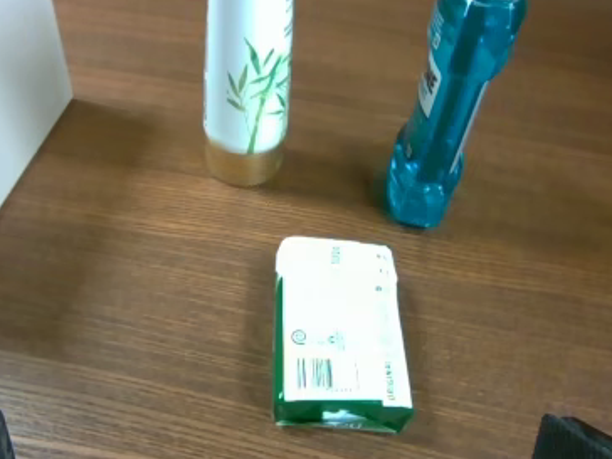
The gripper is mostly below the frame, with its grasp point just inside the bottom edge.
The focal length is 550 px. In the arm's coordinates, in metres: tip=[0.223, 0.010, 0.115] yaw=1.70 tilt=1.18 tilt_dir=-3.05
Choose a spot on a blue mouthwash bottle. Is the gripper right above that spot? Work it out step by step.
Blue mouthwash bottle: pixel (481, 7)
Spot straight below the gripper: below the image
Gap right in the image ~ 0.081 m
Gap up in the image ~ 0.187 m
Image right, in the arm's axes = (cos(yaw), sin(yaw)) = (cos(1.70), sin(1.70)) = (-0.129, 0.992)
Image up, in the arm's axes = (-sin(yaw), cos(yaw)) = (-0.992, -0.129)
Move = gap right * image right + gap up * image up = 0.081 * (-0.129, 0.992) + 0.187 * (-0.992, -0.129) = (-0.196, 0.056) m
New position = tip + move = (0.223, 0.010) + (-0.196, 0.056) = (0.027, 0.066) m
Length of the move = sqrt((-0.196)**2 + 0.056**2) = 0.204 m
Lined up (within 0.02 m)? 0.204 >= 0.02, so no
